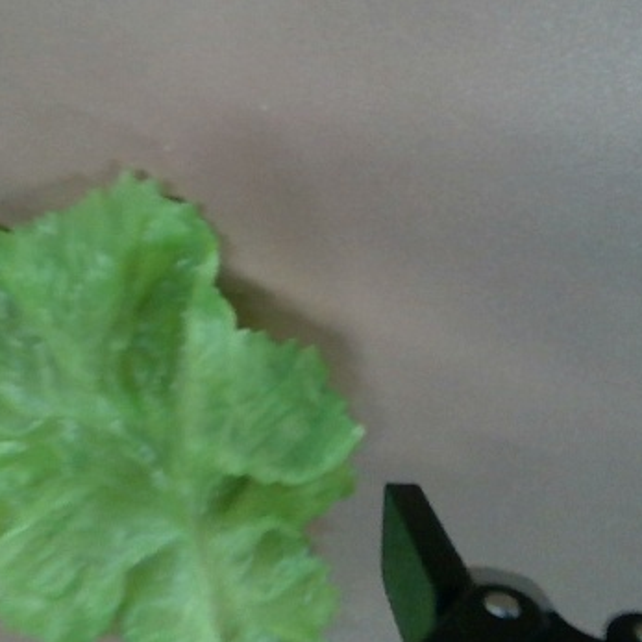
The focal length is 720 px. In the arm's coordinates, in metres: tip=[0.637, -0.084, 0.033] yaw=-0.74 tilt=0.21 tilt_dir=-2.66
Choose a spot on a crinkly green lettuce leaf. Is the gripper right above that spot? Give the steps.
Crinkly green lettuce leaf: at (128, 430)
Going straight down, the gripper lands at: (187, 454)
Offset right in the image ≈ -0.015 m
Offset up in the image ≈ 0.004 m
Image right, in the arm's axes = (cos(yaw), sin(yaw)) = (cos(-0.74), sin(-0.74)) = (0.738, -0.674)
Image up, in the arm's axes = (-sin(yaw), cos(yaw)) = (0.674, 0.738)
Move = offset right × image right + offset up × image up = -0.015 × (0.738, -0.674) + 0.004 × (0.674, 0.738) = (-0.008, 0.013) m
Goal = tip + move = (0.637, -0.084) + (-0.008, 0.013) = (0.629, -0.071) m
Distance to move = √((-0.008)² + 0.013²) = 0.015 m
Lined up (within 0.02 m)? 0.015 < 0.02, so yes
